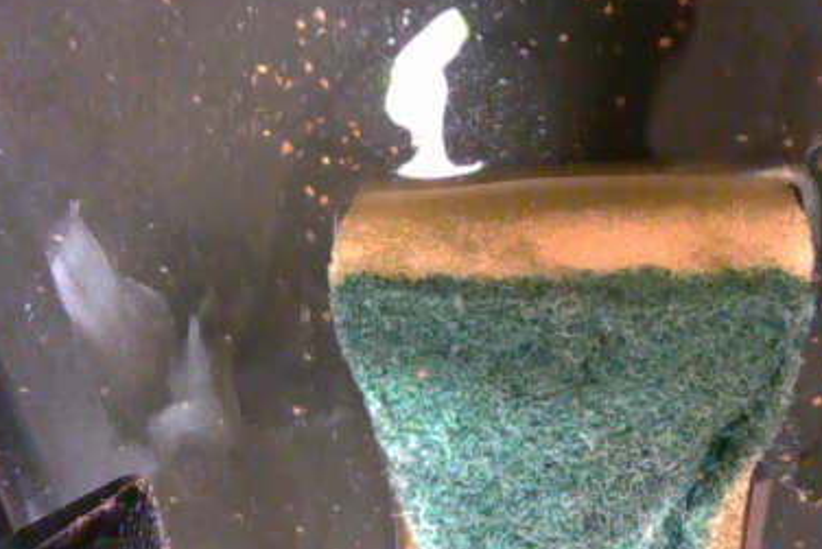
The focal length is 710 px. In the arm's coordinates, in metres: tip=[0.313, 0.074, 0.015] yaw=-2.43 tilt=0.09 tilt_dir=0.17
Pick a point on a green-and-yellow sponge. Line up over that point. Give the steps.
Green-and-yellow sponge: pixel (567, 370)
Where the gripper would land: (495, 518)
Error right in the image: about 0.008 m
Error up in the image: about 0.026 m
Image right, in the arm's axes = (cos(yaw), sin(yaw)) = (cos(-2.43), sin(-2.43)) = (-0.757, -0.653)
Image up, in the arm's axes = (-sin(yaw), cos(yaw)) = (0.653, -0.757)
Move = error right * image right + error up * image up = 0.008 * (-0.757, -0.653) + 0.026 * (0.653, -0.757) = (0.011, -0.025) m
New position = tip + move = (0.313, 0.074) + (0.011, -0.025) = (0.324, 0.049) m
Length of the move = sqrt(0.011^2 + (-0.025)^2) = 0.027 m
Lined up to begin with (within 0.02 m)? 0.027 >= 0.02, so no
